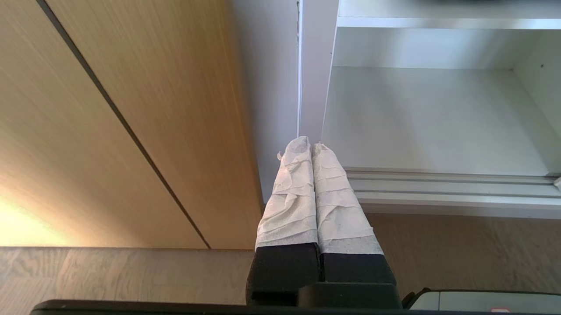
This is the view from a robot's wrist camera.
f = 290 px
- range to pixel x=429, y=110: 0.98 m
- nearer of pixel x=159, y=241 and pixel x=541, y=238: pixel x=159, y=241
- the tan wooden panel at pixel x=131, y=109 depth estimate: 0.34 m
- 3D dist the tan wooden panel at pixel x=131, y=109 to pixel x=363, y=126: 0.75 m
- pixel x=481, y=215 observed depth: 0.87 m
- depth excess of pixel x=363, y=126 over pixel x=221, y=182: 0.46 m
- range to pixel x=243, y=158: 0.42 m
